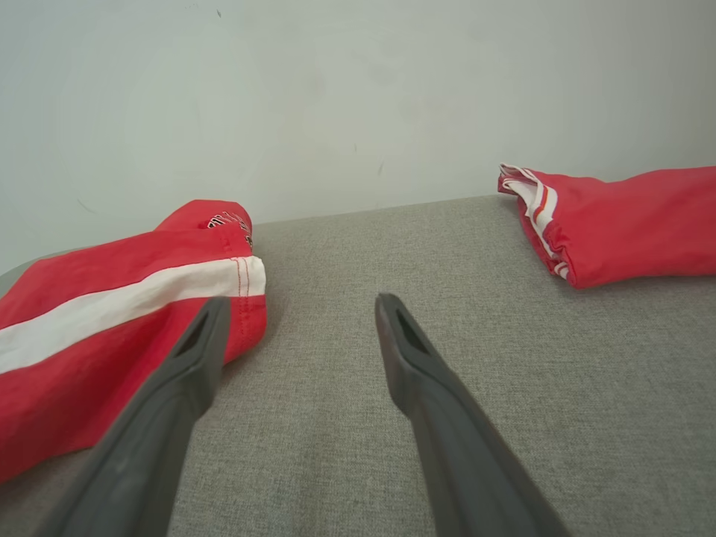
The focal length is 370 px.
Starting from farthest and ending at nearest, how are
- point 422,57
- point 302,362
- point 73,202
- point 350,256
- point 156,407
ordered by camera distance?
point 73,202, point 422,57, point 350,256, point 302,362, point 156,407

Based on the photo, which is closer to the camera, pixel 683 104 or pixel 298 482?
pixel 298 482

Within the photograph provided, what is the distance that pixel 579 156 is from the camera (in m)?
0.50

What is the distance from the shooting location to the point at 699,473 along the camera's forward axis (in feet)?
0.48

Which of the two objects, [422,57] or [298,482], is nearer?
[298,482]

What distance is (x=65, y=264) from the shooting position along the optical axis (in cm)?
22.1

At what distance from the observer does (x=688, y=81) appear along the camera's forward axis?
0.44 metres

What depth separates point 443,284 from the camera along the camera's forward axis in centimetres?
26.0

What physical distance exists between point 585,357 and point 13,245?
98.9 cm

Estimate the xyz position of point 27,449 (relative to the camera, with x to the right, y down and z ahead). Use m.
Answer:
(-0.171, 0.095, 0.166)

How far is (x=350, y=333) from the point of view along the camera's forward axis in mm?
233

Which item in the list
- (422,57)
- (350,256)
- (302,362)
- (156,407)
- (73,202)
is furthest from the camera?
(73,202)

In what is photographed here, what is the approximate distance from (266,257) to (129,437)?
0.28m

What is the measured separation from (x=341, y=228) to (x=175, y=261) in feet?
0.60

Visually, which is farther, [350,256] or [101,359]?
[350,256]

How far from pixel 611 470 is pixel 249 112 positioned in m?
0.53

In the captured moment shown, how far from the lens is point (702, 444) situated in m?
0.16

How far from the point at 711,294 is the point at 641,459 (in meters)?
0.13

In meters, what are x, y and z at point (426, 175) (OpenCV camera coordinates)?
(0.098, -0.132, 0.533)

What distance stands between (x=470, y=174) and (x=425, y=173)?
0.06m

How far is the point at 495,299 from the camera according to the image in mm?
241

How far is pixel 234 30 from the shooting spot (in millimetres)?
451

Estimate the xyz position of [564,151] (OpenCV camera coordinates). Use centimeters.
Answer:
(26.6, -15.3, 50.0)
